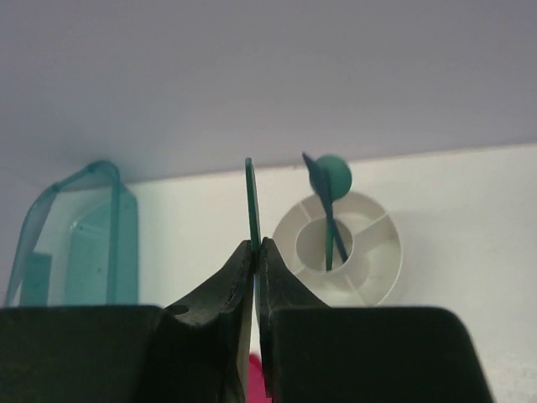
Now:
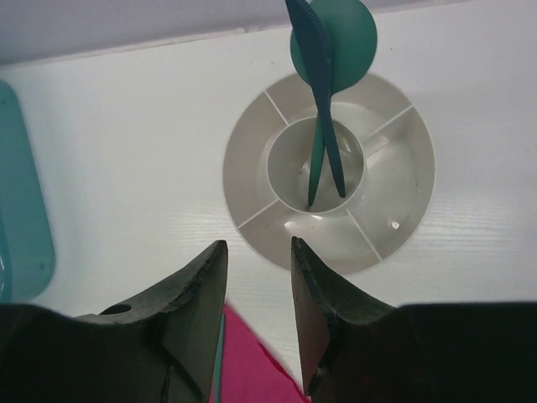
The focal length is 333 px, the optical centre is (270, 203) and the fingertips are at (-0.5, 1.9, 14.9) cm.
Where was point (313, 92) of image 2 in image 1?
[322, 202]
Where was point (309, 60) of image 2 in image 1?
[317, 185]
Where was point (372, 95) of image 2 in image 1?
[366, 208]
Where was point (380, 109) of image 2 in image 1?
[371, 217]
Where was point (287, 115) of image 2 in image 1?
[311, 216]
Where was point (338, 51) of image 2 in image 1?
[331, 181]
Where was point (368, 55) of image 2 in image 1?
[347, 184]
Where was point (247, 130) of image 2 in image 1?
[286, 224]
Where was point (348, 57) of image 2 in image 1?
[337, 184]
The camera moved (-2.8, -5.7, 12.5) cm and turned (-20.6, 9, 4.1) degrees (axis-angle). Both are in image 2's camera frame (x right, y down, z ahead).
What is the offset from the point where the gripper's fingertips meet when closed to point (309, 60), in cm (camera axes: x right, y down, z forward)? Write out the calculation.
Same point in image 1: (317, 185)
Lens distortion: small
Without the rotation = (317, 185) rotated by (20.6, -9, -4.1) degrees = (260, 56)
Shift in x = 260 − 309 = -49 px
Pixels from centre = 260 − 270 = -10 px
Depth = (focal length × move right − pixels from centre × move ahead) / shift = (333 × (-2.8) − (-10) × 12.5) / (-49) = (-932.4 − (-125)) / (-49) = -807.4 / (-49) = 16.5 cm
Right of the camera = (x − centre x) × depth / focal length = (309 − 270) × 16.5 / 333 = 1.9 cm
Down from the camera = (y − centre y) × depth / focal length = (60 − 203) × 16.5 / 333 = -7.1 cm
From the fingertips = (right, down, depth) − fingertips = (1.9, -7.1, 16.5) − (-0.5, 1.9, 14.9) = (2.4, -9.0, 1.6) cm
Is that point where the fingertips would close? no
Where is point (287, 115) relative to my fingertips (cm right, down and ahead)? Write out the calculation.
Same point in image 1: (311, 216)
Lens distortion: small
Without the rotation = (311, 216) rotated by (20.6, -9, -4.1) degrees = (255, 91)
Shift in x = 255 − 287 = -32 px
Pixels from centre = 255 − 270 = -15 px
Depth = (focal length × move right − pixels from centre × move ahead) / shift = (333 × (-2.8) − (-15) × 12.5) / (-32) = (-932.4 − (-187.5)) / (-32) = -744.9 / (-32) = 23.3 cm
Right of the camera = (x − centre x) × depth / focal length = (287 − 270) × 23.3 / 333 = 1.2 cm
Down from the camera = (y − centre y) × depth / focal length = (115 − 203) × 23.3 / 333 = -6.2 cm
From the fingertips = (right, down, depth) − fingertips = (1.2, -6.2, 23.3) − (-0.5, 1.9, 14.9) = (1.7, -8.1, 8.4) cm
Is that point where the fingertips would close? no
